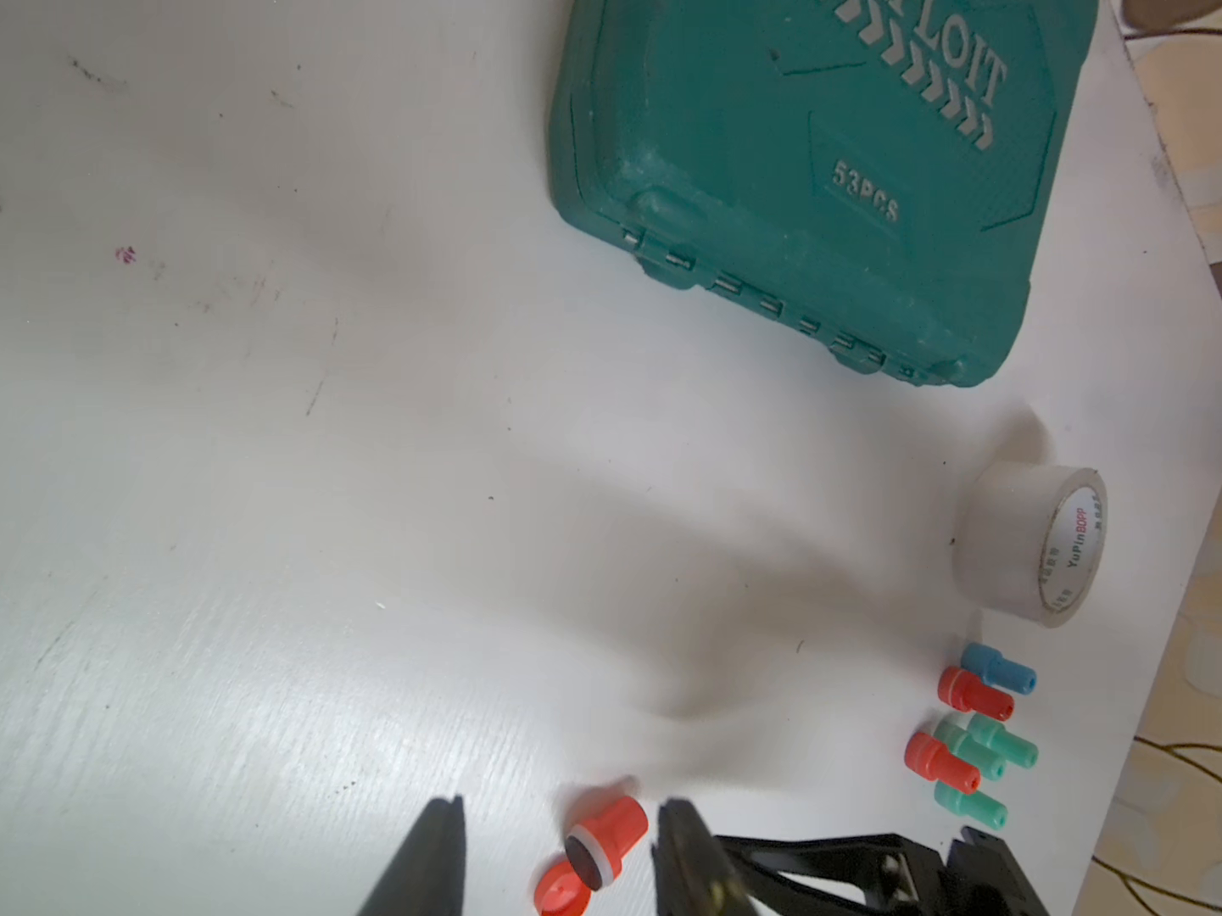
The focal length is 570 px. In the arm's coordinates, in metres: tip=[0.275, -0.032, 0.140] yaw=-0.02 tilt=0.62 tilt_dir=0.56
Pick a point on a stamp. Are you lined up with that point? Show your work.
Stamp: pixel (609, 833)
Going straight down, the gripper lands at: (381, 612)
Offset right in the picture ≈ 0.092 m
Offset up in the picture ≈ -0.110 m
Picture right, in the arm's axes = (cos(yaw), sin(yaw)) = (cos(-0.02), sin(-0.02)) = (1.000, -0.020)
Picture up, in the arm's axes = (-sin(yaw), cos(yaw)) = (0.020, 1.000)
Move = offset right * picture right + offset up * picture up = 0.092 * (1.000, -0.020) + (-0.110) * (0.020, 1.000) = (0.090, -0.112) m
Target = tip + move = (0.275, -0.032) + (0.090, -0.112) = (0.365, -0.144) m
Length of the move = sqrt(0.090^2 + (-0.112)^2) = 0.144 m
Lined up (within 0.02 m)? 0.144 >= 0.02, so no
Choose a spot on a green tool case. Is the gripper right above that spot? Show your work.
Green tool case: pixel (806, 175)
Going straight down, the gripper lands at: (381, 612)
Offset right in the picture ≈ 0.137 m
Offset up in the picture ≈ 0.141 m
Picture right, in the arm's axes = (cos(yaw), sin(yaw)) = (cos(-0.02), sin(-0.02)) = (1.000, -0.020)
Picture up, in the arm's axes = (-sin(yaw), cos(yaw)) = (0.020, 1.000)
Move = offset right * picture right + offset up * picture up = 0.137 * (1.000, -0.020) + 0.141 * (0.020, 1.000) = (0.140, 0.138) m
Target = tip + move = (0.275, -0.032) + (0.140, 0.138) = (0.415, 0.106) m
Length of the move = sqrt(0.140^2 + 0.138^2) = 0.197 m
Lined up (within 0.02 m)? 0.197 >= 0.02, so no
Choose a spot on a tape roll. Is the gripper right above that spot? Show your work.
Tape roll: pixel (1033, 548)
Going straight down, the gripper lands at: (381, 612)
Offset right in the picture ≈ 0.372 m
Offset up in the picture ≈ -0.011 m, ignoring height (the point only appears above the landing spot because of the viewpoint)
Picture right, in the arm's axes = (cos(yaw), sin(yaw)) = (cos(-0.02), sin(-0.02)) = (1.000, -0.020)
Picture up, in the arm's axes = (-sin(yaw), cos(yaw)) = (0.020, 1.000)
Move = offset right * picture right + offset up * picture up = 0.372 * (1.000, -0.020) + (-0.011) * (0.020, 1.000) = (0.372, -0.018) m
Target = tip + move = (0.275, -0.032) + (0.372, -0.018) = (0.647, -0.050) m
Length of the move = sqrt(0.372^2 + (-0.018)^2) = 0.372 m
Lined up (within 0.02 m)? 0.372 >= 0.02, so no
